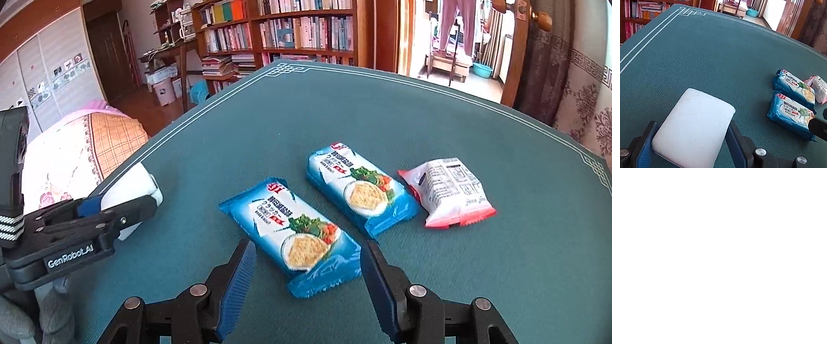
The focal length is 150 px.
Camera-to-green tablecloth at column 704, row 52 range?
The green tablecloth at column 704, row 52 sits about 0.256 meters away.
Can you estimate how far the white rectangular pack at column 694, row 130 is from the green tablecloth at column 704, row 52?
They're about 0.183 meters apart.
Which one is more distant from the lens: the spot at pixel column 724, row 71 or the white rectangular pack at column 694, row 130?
The spot at pixel column 724, row 71 is further.
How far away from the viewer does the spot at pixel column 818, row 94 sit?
Maybe 0.247 meters.
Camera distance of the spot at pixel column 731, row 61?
Around 0.257 meters.
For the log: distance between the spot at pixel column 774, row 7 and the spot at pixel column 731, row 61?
Looks like 3.872 meters.
